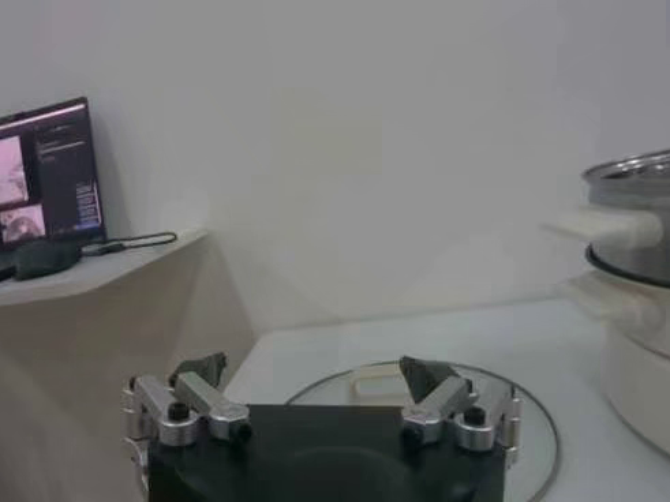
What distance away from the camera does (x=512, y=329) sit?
25.21 inches

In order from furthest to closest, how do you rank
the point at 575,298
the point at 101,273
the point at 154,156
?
the point at 154,156, the point at 101,273, the point at 575,298

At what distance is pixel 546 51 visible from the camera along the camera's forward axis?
2.197 feet

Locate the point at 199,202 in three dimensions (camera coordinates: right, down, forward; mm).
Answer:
(-243, -86, 790)

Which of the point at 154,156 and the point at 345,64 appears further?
the point at 154,156

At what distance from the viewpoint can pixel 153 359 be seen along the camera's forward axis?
84.6cm

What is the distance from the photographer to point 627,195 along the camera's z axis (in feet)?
1.09

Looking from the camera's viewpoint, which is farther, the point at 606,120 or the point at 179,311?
the point at 179,311

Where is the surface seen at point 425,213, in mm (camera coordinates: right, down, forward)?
(141, -59, 732)

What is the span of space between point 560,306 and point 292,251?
1.378ft

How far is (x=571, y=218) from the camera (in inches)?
14.37

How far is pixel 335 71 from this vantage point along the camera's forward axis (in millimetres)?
720

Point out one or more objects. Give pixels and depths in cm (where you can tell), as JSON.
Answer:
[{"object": "laptop", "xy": [19, 178], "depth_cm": 81.0}, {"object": "glass cover", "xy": [539, 426]}]

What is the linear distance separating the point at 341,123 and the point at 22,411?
0.91 m

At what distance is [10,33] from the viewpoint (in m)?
0.80

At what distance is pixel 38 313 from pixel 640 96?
1.10 m

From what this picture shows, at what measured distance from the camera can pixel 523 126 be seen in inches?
27.19

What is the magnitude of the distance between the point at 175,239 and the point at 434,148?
0.42 meters
